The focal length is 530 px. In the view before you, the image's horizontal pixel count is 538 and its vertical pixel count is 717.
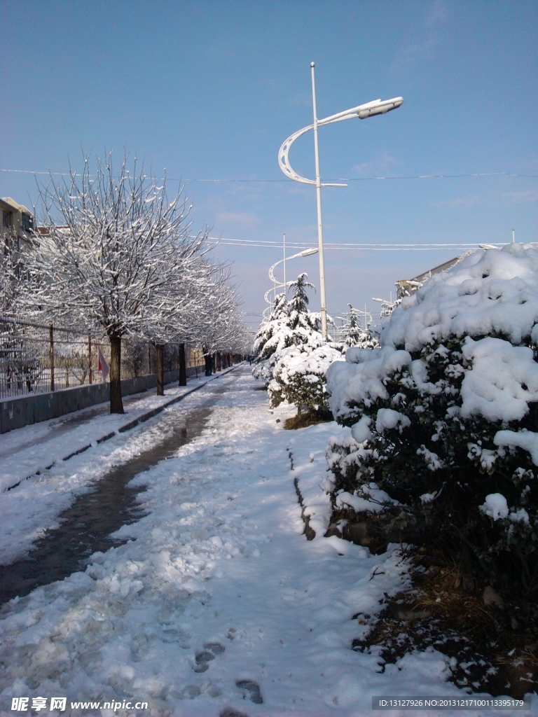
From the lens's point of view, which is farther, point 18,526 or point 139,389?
point 139,389

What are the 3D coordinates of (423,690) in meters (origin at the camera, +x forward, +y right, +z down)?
(2.78, 0.81, 1.74)

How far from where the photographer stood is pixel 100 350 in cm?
2198

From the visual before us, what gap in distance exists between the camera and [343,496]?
181 inches

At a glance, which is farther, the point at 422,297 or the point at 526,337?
the point at 422,297

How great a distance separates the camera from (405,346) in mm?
3596

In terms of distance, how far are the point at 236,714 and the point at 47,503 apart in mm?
4989

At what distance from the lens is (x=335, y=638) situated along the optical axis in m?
3.41

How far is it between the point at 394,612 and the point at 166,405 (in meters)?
17.5

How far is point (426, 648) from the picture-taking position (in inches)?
124

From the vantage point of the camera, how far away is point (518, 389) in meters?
2.85

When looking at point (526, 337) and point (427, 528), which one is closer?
point (526, 337)

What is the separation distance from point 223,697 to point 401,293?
32.2 meters

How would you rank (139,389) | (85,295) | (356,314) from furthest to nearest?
(356,314) > (139,389) > (85,295)

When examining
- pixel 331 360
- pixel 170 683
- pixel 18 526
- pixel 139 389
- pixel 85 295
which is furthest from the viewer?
pixel 139 389

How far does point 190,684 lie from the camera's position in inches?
119

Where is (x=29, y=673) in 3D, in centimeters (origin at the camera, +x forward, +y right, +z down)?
(311, -140, 184)

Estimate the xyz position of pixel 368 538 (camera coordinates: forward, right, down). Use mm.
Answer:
(4828, 907, 1639)

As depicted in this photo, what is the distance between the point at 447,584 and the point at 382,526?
583 millimetres

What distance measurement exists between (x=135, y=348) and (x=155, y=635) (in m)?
25.0

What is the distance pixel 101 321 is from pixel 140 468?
8.15 metres

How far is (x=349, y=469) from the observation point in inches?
170

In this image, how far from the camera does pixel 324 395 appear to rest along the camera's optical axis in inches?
463
